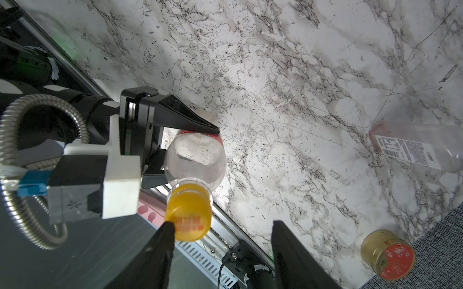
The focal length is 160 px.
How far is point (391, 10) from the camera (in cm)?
31.7
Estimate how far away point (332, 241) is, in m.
0.395
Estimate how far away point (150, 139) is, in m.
0.177
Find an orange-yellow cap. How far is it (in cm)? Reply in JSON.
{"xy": [188, 212], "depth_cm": 9.7}
